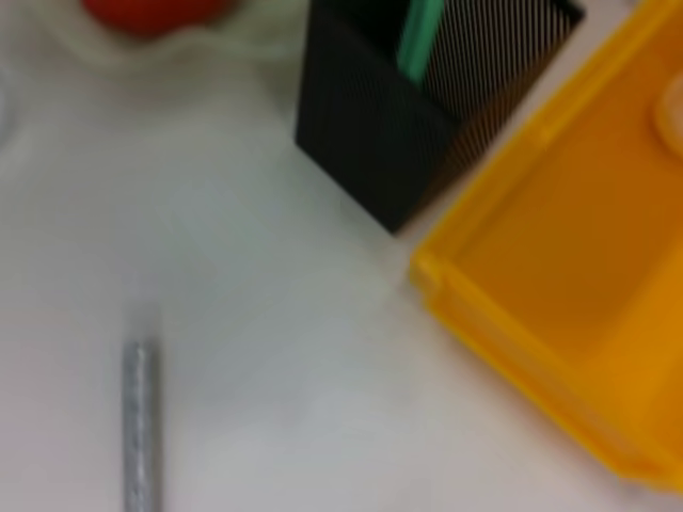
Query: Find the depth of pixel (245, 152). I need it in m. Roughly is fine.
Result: Approx. 0.31 m.
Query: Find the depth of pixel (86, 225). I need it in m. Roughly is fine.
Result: Approx. 0.29 m.
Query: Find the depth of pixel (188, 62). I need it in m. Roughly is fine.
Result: Approx. 0.33 m.
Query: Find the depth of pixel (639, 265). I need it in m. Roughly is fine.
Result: Approx. 0.32 m.
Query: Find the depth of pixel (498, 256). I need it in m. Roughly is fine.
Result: Approx. 0.31 m.
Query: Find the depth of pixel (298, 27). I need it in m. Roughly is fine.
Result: Approx. 0.34 m.
